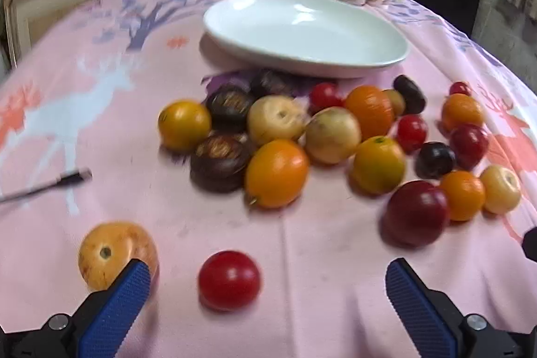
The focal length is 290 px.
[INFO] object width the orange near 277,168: 3.5 cm
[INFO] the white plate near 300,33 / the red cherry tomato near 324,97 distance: 17.2 cm
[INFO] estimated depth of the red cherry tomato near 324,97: 22.5 cm
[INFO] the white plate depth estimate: 34.2 cm
